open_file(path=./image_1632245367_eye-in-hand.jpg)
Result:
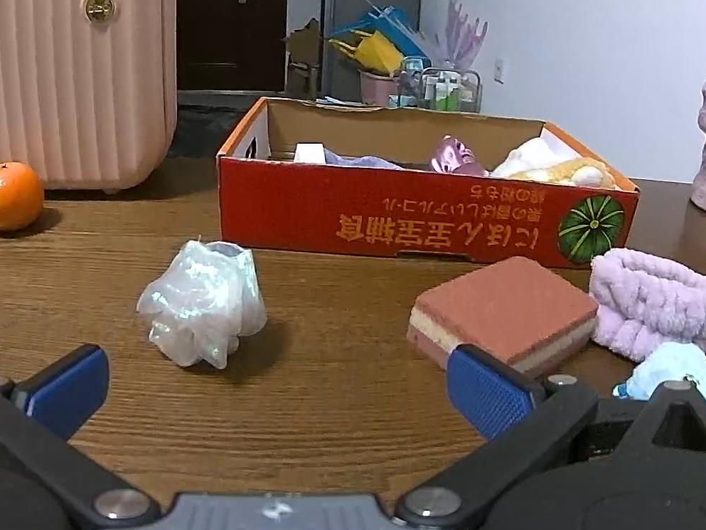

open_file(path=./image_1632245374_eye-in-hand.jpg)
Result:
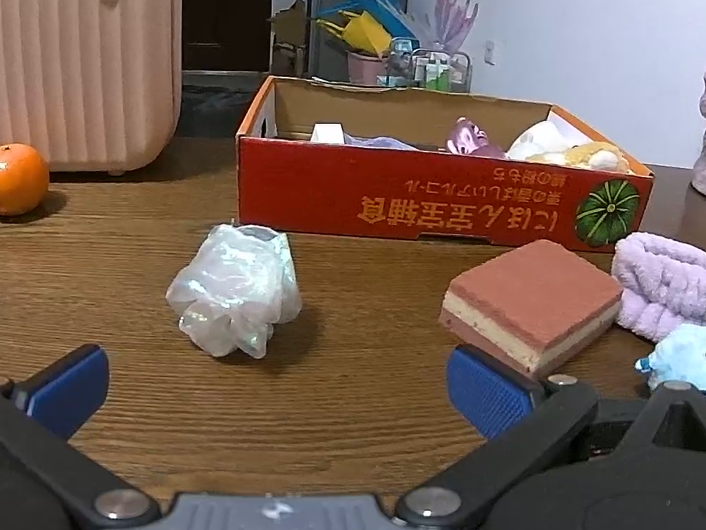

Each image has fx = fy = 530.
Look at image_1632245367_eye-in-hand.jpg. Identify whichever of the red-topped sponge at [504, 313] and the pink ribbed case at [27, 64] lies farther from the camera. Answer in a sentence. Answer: Of the red-topped sponge at [504, 313] and the pink ribbed case at [27, 64], the one sitting further away is the pink ribbed case.
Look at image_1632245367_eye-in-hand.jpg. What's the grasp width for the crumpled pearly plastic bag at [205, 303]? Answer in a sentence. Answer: The span of the crumpled pearly plastic bag at [205, 303] from edge to edge is 6.9 cm.
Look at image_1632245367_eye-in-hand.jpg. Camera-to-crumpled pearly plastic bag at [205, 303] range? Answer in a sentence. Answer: The estimated depth of the crumpled pearly plastic bag at [205, 303] from the camera is 24.7 cm.
